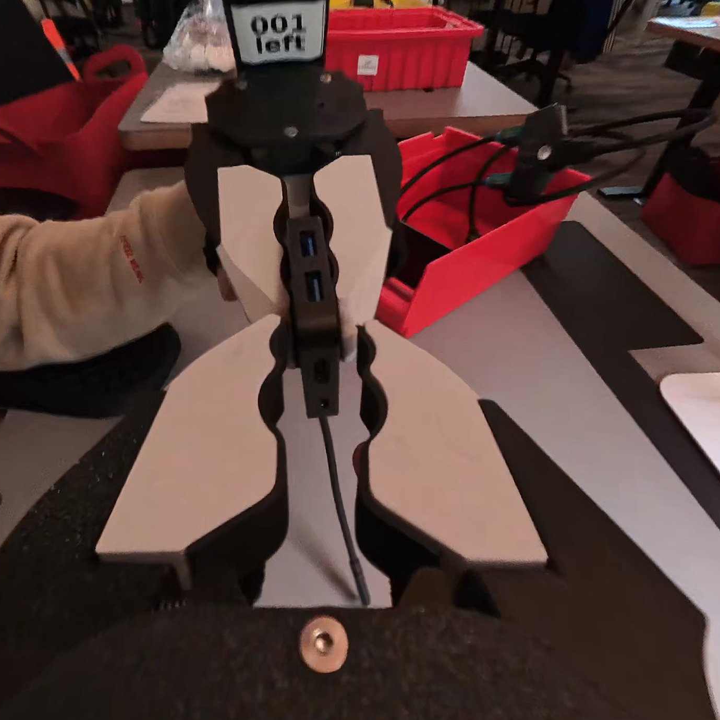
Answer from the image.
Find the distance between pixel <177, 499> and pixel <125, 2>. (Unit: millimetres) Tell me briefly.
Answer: Somewhere around 5707 mm.
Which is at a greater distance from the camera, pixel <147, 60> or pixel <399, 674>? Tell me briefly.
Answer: Pixel <147, 60> is further away.
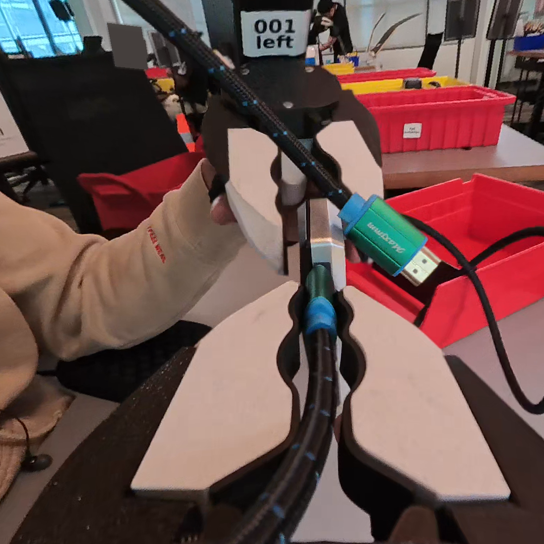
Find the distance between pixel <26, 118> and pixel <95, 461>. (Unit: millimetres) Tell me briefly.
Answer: Somewhere around 840 mm.
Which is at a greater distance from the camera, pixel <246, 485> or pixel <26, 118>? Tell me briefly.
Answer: Pixel <26, 118> is further away.
